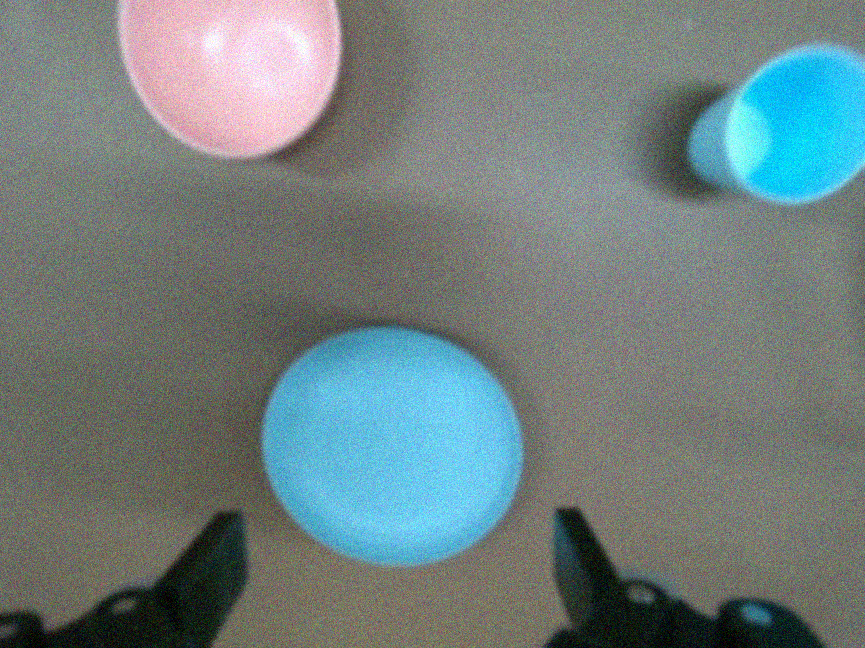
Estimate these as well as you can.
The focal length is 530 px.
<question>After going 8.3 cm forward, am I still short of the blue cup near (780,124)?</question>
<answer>yes</answer>
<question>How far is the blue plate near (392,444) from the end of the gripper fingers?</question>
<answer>about 26.4 cm</answer>
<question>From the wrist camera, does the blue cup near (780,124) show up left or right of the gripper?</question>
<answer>right</answer>
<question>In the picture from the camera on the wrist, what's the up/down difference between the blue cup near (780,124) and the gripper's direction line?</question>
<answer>up by 16.9 cm</answer>
